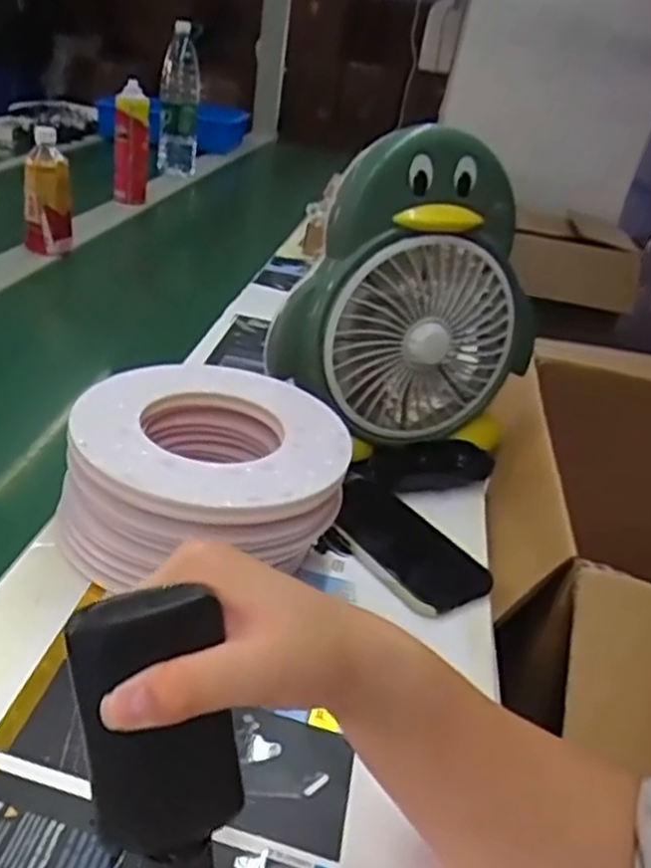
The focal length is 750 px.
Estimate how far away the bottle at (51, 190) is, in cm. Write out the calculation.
Endpoints: (48, 126), (48, 256)
Real size ≈ 20.4 cm
Size in the image = 256 − 126 = 130 px
Distance from the camera = focal length × real size / size in the image = 750 × 20.4 / 130 = 117.7 cm
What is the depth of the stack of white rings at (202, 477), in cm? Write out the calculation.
Endpoints: (64, 473), (347, 473)
Real size ≈ 20.9 cm
Size in the image = 347 − 64 = 283 px
Distance from the camera = focal length × real size / size in the image = 750 × 20.9 / 283 = 55.4 cm
